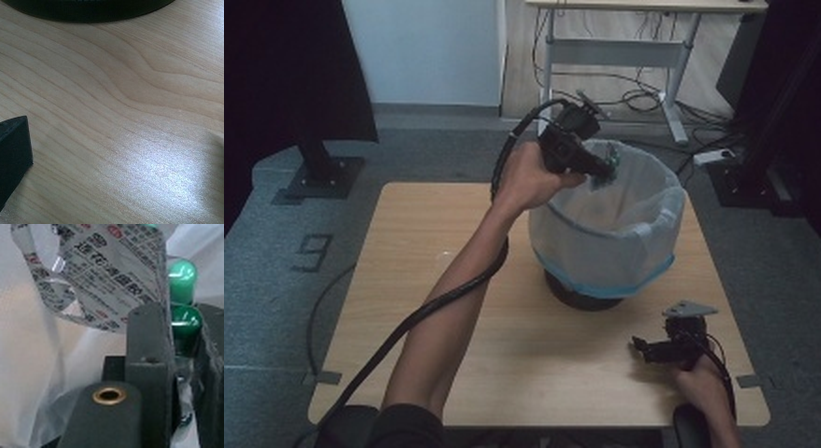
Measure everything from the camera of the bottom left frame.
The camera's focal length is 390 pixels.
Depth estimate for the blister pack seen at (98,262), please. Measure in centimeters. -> 11.5
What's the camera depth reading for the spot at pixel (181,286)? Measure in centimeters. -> 11.9
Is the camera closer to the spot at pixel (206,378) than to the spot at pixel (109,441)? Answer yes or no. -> No.
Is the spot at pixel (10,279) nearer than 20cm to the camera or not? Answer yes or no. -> No.
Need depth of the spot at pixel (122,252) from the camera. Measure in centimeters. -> 10.5
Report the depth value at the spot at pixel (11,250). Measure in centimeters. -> 24.3
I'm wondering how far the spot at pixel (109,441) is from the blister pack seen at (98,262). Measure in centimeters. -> 6.3
